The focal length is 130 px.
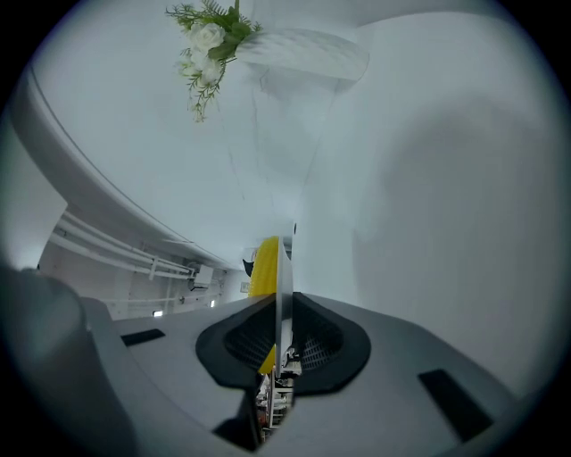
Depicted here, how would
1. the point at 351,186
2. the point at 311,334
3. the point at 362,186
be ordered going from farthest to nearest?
the point at 351,186 > the point at 362,186 > the point at 311,334

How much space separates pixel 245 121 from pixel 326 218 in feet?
1.267

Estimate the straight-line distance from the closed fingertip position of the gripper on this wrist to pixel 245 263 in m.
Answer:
1.375

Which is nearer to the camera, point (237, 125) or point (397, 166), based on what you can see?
point (397, 166)

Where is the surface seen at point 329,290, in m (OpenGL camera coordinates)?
(0.076, -0.114, -0.224)

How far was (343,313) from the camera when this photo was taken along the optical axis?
0.074 metres

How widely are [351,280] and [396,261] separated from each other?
76mm

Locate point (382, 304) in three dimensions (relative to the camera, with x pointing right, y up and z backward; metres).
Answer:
(0.089, -0.073, -0.101)

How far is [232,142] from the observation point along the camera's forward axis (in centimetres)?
42.2

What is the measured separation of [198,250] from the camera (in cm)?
235.9

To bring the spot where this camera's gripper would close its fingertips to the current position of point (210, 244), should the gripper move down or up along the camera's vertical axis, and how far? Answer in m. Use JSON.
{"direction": "down", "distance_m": 0.188}

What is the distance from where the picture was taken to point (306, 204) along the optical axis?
1.732ft

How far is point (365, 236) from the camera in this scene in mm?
146

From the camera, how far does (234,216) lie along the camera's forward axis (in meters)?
0.967

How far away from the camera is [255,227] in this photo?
1121mm

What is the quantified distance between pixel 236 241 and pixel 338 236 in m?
1.498

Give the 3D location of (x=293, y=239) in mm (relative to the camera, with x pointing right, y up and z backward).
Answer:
(39, -75, -817)

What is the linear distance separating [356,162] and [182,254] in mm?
4182

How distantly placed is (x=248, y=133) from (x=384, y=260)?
1.639ft

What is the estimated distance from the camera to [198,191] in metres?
0.697

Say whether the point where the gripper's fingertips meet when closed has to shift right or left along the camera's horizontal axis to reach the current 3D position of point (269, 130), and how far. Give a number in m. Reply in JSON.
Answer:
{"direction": "left", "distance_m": 0.050}

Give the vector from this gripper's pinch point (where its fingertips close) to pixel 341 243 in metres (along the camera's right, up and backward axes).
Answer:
(0.094, 0.027, -0.103)

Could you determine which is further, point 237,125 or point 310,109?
point 237,125

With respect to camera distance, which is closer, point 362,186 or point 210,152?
point 362,186

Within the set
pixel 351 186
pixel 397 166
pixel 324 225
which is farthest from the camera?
pixel 324 225

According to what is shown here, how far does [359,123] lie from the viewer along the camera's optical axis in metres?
0.167

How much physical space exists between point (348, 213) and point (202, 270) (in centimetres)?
432.7
